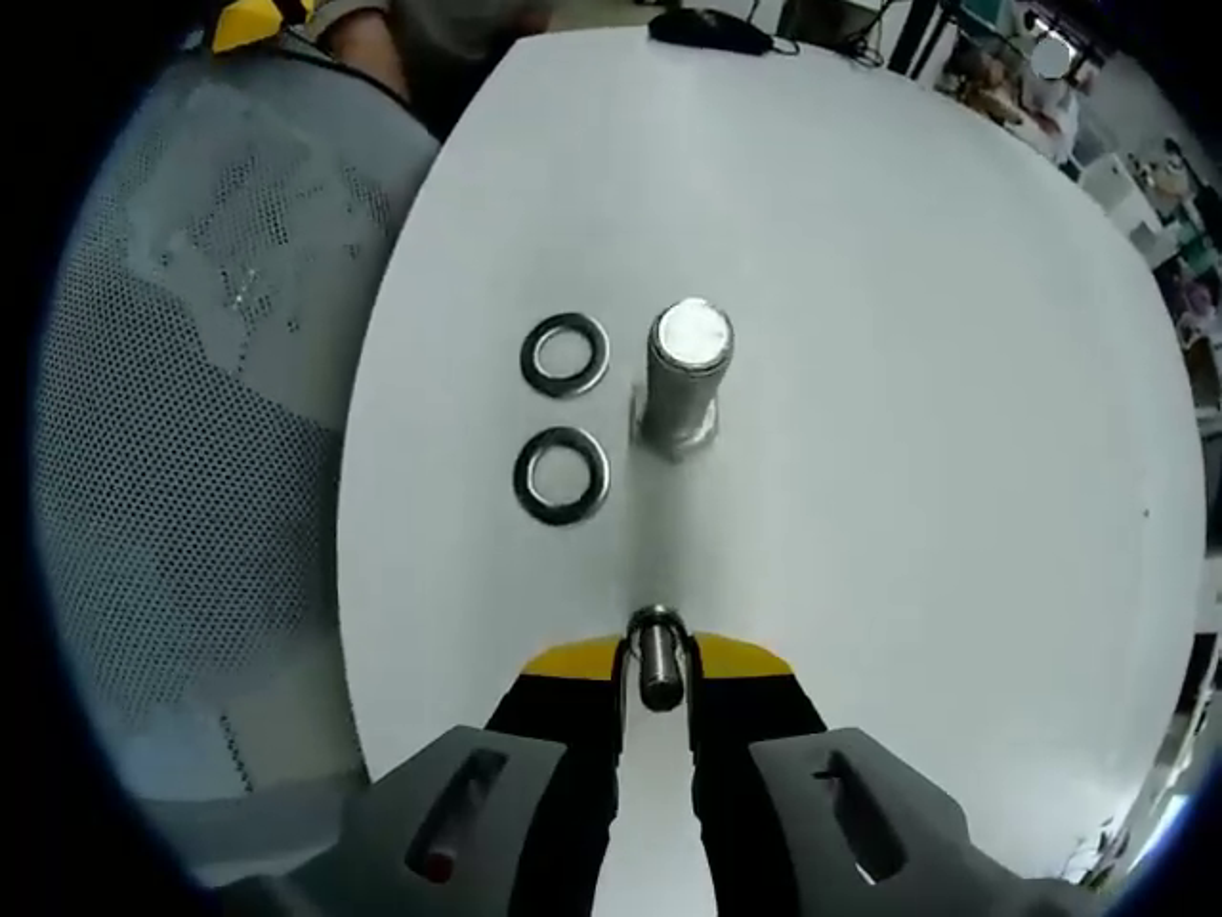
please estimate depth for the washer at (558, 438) Looks like 15 cm.
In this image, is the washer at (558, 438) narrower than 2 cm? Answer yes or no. No.
